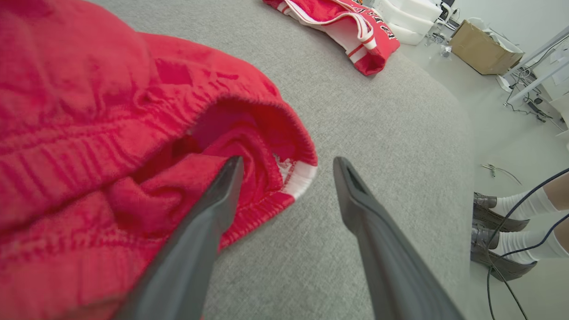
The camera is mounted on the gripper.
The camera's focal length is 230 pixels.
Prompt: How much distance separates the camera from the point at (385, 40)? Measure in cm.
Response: 32.3

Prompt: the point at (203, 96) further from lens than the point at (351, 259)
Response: No.

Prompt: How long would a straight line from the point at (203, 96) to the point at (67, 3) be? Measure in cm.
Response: 6.1

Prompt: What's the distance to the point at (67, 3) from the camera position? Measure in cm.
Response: 7.5

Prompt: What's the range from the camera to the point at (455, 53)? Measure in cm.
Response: 207.3

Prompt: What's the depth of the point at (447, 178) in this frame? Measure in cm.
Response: 21.2

